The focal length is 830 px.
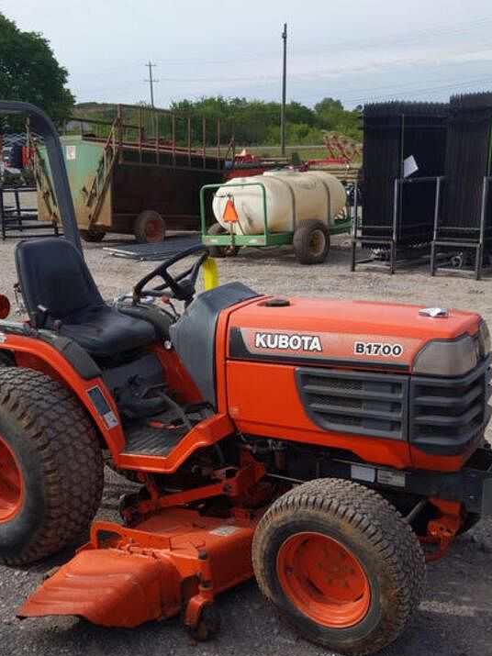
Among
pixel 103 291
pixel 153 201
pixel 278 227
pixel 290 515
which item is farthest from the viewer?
pixel 153 201

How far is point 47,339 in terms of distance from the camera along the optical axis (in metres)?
3.78

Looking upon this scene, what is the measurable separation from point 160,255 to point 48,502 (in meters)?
10.8

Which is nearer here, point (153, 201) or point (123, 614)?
point (123, 614)

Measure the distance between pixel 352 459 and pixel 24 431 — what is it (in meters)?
1.39

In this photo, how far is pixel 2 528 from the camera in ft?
12.3

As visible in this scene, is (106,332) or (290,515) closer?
(290,515)

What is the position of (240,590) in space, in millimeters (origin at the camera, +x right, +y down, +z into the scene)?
(-21, 1142, 3566)

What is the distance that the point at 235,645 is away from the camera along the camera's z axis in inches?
125

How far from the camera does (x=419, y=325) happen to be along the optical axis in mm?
3104

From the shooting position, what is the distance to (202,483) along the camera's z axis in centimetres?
381

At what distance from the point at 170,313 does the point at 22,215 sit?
14.9m

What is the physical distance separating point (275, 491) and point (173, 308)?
1209 mm

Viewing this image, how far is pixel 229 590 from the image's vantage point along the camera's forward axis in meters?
3.55

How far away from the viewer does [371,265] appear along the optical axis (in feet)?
41.9

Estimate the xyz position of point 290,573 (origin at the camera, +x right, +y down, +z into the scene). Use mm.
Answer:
(172, 950, 3175)

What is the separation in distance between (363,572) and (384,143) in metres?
10.3

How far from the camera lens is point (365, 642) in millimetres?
2992

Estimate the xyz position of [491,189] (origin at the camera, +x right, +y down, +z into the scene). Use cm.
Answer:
(335, -189, 1166)

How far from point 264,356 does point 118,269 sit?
33.3 feet

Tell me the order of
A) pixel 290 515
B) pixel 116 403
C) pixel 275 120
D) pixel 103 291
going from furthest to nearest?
pixel 275 120 > pixel 103 291 > pixel 116 403 > pixel 290 515

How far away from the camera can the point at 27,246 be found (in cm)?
398

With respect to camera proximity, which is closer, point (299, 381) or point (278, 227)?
point (299, 381)
